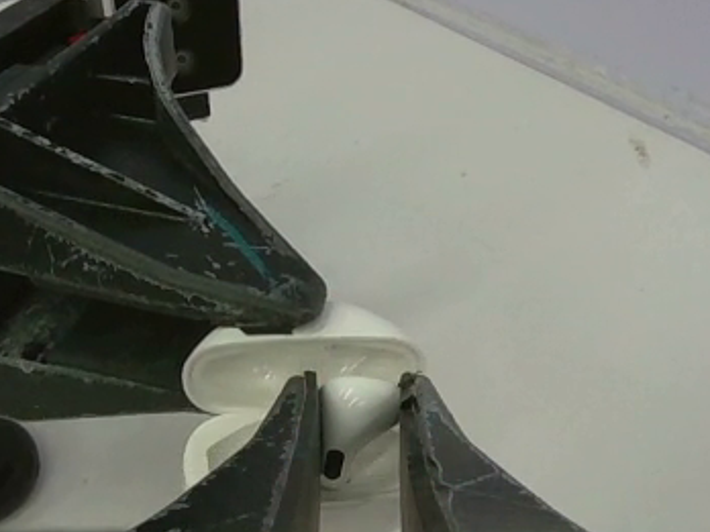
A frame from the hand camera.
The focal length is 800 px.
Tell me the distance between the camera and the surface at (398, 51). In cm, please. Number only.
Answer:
60.4
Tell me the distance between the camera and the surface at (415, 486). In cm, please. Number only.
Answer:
9.5
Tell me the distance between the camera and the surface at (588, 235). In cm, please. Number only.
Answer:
44.8
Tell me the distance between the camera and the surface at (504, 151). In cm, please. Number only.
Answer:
51.0
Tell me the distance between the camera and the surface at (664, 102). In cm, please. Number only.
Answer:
53.6
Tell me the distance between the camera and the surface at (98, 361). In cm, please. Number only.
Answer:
17.0
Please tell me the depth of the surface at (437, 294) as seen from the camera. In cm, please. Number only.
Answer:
40.6
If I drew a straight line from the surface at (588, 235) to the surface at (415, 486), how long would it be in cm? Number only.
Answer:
37.8
